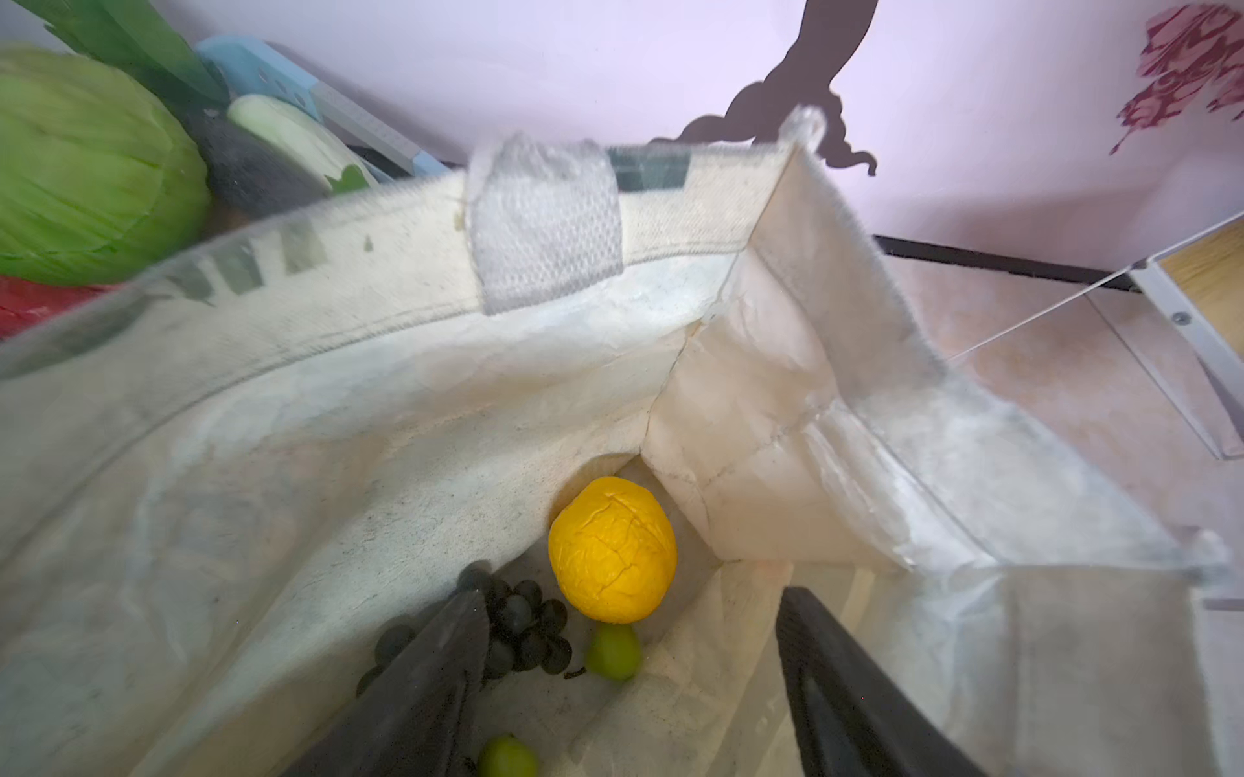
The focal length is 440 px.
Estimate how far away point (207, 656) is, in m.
0.103
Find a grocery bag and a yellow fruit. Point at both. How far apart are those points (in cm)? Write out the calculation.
Grocery bag: pixel (337, 403), depth: about 10.9 cm
Yellow fruit: pixel (613, 548), depth: about 22.6 cm
Difference in the image plane: about 10.2 cm
Depth difference = 22.6 - 10.9 = 11.7 cm
Straight-line distance = sqrt(difference in the image plane^2 + depth difference^2) = sqrt(10.2^2 + 11.7^2) = 15.5 cm
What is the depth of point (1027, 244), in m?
0.532
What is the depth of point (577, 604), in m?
0.231
